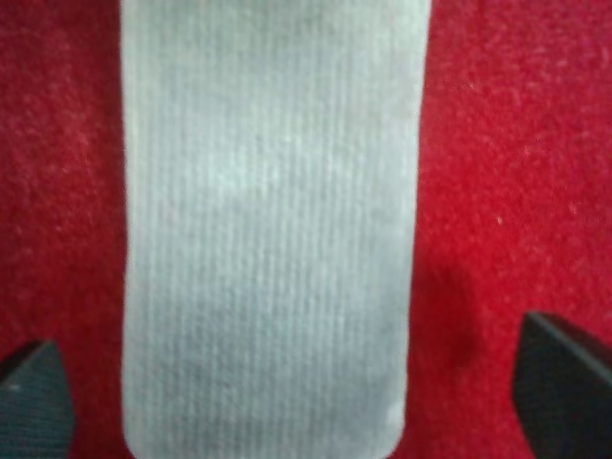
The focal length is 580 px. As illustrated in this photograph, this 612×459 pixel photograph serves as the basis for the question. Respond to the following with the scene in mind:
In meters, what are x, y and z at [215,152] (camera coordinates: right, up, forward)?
(-0.017, 0.016, 0.102)

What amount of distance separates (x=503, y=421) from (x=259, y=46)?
100 millimetres

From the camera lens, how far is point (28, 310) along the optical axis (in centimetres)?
12.6

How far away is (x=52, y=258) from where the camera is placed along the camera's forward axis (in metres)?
0.126

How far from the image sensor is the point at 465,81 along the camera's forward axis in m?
0.131

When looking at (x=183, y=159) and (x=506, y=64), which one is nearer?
(x=183, y=159)

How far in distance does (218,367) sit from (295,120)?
0.150ft

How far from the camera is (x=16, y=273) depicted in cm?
12.6

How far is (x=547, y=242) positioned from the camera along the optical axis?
0.136 meters

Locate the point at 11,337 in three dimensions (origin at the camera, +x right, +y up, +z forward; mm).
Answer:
(-64, -20, 127)

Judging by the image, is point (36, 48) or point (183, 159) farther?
point (36, 48)

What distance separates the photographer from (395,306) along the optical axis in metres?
0.108

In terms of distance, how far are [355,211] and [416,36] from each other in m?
0.032

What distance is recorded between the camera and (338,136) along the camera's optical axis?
10.3 cm

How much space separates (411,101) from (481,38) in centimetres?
3.8

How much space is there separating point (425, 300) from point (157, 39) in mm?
78

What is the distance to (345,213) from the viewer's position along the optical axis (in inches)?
4.12

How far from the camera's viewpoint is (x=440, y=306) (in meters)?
0.134

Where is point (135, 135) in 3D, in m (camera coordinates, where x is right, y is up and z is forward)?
(-0.031, 0.019, 0.103)

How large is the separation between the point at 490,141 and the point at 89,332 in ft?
0.321

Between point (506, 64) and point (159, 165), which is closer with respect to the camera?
point (159, 165)
